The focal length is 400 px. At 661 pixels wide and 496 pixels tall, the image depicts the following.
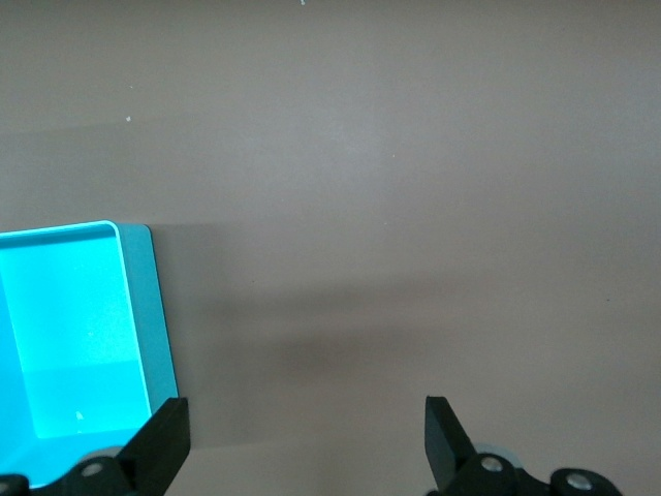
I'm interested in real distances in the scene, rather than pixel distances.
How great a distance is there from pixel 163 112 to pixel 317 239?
27.3 cm

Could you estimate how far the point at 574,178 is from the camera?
55.6 cm

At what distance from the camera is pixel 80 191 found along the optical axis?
558mm

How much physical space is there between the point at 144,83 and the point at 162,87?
2.6 cm

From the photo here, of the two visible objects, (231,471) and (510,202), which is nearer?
(510,202)

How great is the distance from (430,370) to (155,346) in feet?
1.27

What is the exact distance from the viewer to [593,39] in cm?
53.3

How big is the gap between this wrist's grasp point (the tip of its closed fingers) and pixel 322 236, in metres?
0.41

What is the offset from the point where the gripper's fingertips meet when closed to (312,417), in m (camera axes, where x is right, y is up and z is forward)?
(-0.022, -0.187, 0.436)

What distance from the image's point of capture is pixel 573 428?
60.3 centimetres

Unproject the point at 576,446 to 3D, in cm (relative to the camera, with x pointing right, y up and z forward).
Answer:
(37.2, -29.7, 60.7)

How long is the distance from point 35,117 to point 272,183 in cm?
33.6

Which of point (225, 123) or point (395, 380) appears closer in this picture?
point (225, 123)

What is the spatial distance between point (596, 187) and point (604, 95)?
0.407 ft

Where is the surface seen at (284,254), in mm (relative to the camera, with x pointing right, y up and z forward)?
(-70, -3, 569)

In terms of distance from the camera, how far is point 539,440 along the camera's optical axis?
1.986 ft

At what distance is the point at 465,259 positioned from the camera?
0.57m

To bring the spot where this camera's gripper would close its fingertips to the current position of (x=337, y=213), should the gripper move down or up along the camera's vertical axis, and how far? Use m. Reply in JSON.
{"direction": "up", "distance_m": 0.117}

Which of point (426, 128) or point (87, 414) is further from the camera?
point (87, 414)

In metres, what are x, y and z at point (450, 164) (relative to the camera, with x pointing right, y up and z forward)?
(0.162, 0.121, 0.553)

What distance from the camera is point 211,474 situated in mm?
612

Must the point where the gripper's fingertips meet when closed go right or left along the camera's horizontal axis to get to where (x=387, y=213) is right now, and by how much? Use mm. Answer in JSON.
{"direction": "right", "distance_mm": 86}

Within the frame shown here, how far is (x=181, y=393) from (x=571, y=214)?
62.4cm

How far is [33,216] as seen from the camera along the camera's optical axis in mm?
562

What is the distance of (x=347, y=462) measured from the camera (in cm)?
60.9
